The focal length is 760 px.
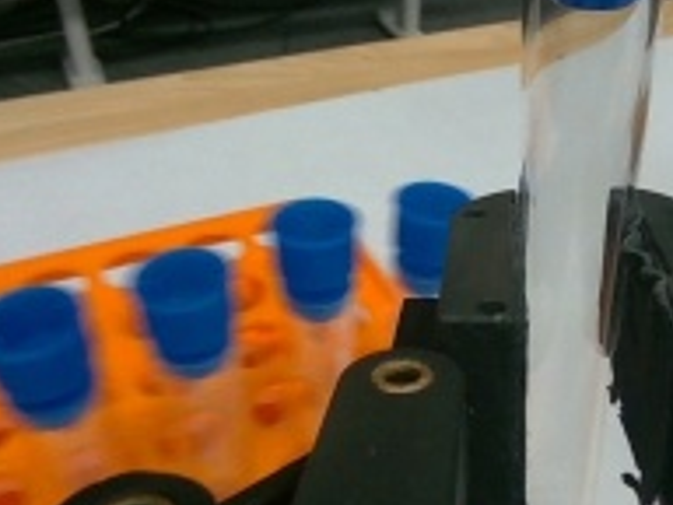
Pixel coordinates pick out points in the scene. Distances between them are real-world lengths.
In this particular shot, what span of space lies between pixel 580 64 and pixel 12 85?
1.844m

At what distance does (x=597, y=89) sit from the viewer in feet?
0.213

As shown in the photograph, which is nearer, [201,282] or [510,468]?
[510,468]

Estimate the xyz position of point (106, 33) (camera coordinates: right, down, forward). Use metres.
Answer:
(-0.521, -0.513, 1.909)

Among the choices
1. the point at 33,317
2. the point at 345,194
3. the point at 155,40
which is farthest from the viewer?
the point at 155,40

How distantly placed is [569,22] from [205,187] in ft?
0.995

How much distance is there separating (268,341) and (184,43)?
5.827 feet

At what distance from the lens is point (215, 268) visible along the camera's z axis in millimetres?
135

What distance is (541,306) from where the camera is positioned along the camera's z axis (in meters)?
0.081

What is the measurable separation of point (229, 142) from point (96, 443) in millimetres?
258

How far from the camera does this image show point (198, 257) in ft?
0.451

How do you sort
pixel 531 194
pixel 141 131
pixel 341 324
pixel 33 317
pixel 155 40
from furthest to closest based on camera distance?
pixel 155 40
pixel 141 131
pixel 341 324
pixel 33 317
pixel 531 194

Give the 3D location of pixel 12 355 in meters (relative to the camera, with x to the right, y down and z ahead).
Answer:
(-0.045, 0.015, 0.121)

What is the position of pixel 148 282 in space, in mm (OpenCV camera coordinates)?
(-30, 5, 134)

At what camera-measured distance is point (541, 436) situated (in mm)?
91

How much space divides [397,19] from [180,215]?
168.1 cm

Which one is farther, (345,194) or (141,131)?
(141,131)

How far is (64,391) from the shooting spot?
129 millimetres

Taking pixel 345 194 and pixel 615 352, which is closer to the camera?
pixel 615 352

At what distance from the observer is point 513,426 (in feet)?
0.256

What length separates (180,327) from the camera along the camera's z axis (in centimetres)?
13.1

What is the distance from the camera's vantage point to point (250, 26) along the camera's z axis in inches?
77.53

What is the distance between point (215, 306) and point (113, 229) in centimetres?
21.5
